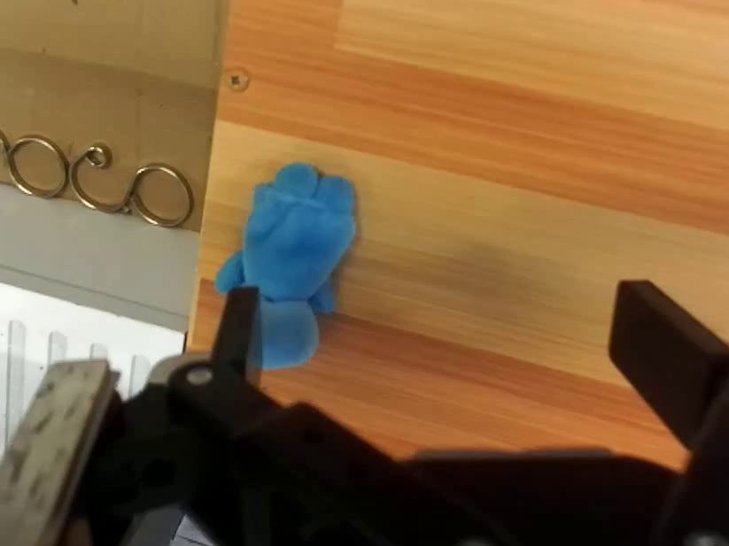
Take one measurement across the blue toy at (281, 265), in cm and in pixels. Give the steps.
Real size: about 3.9 cm
Endpoints: (239, 247), (334, 289)
Apparent size = sqrt((334 - 239)^2 + (289 - 247)^2) = 104 px
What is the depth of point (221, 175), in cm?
23.7
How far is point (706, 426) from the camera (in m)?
0.093
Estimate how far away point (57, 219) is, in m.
0.344
